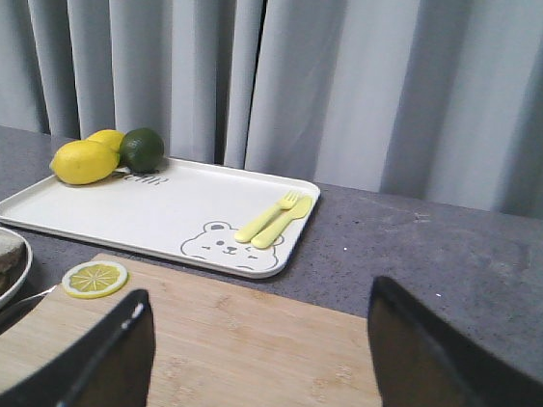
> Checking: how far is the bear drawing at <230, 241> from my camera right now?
It's roughly 56.8 cm from the lens.
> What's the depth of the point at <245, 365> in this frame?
I'd estimate 37.5 cm.
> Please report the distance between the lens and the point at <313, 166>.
Looks like 82.4 cm.
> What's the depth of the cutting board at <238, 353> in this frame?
I'd say 38.5 cm.
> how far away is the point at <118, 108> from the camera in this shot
It's 82.7 cm away.
